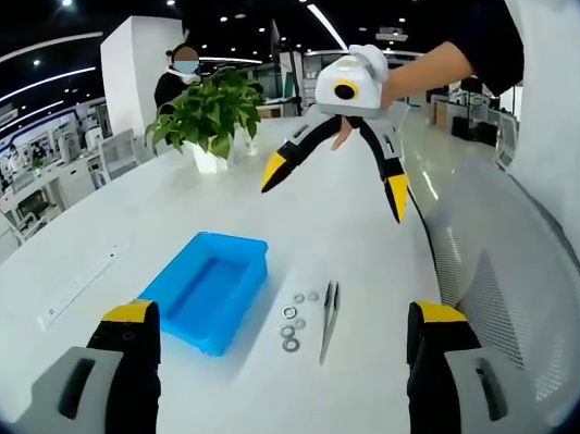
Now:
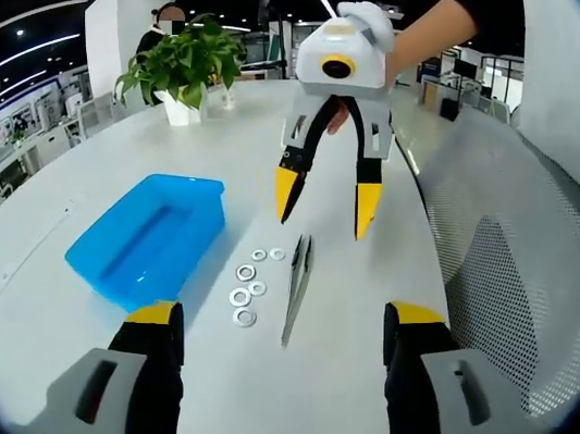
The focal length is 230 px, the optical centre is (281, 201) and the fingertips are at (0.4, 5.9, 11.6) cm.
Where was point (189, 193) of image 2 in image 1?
[237, 249]
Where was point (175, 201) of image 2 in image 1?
[222, 255]
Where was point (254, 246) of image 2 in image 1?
[293, 291]
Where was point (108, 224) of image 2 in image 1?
[168, 277]
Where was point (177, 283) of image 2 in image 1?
[236, 323]
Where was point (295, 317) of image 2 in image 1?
[328, 344]
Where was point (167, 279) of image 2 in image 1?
[230, 321]
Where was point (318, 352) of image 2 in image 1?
[345, 368]
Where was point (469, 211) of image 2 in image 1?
[466, 251]
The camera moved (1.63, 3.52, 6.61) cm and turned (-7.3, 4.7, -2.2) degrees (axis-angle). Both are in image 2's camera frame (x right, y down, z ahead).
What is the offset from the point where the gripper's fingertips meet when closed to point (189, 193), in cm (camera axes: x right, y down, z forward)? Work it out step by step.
In image 1: (237, 249)
Lens distortion: too large to triangulate
Depth ≈ 26.4 cm
Right of the camera ≈ -11.2 cm
Down from the camera ≈ -1.1 cm
Offset = (right, down, depth) - fingertips = (-11.2, -1.1, 26.4) - (0.4, 5.9, 11.6) = (-11.6, -7.0, 14.8) cm
If I closed now, would that point be between the fingertips? no
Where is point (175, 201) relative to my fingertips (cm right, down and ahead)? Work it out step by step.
In image 1: (222, 255)
Lens distortion: too large to triangulate
Depth ≈ 27.9 cm
Right of the camera ≈ -13.9 cm
Down from the camera ≈ 0.0 cm
Offset = (right, down, depth) - fingertips = (-13.9, 0.0, 27.9) - (0.4, 5.9, 11.6) = (-14.3, -5.9, 16.3) cm
If I closed now, would that point be between the fingertips? no
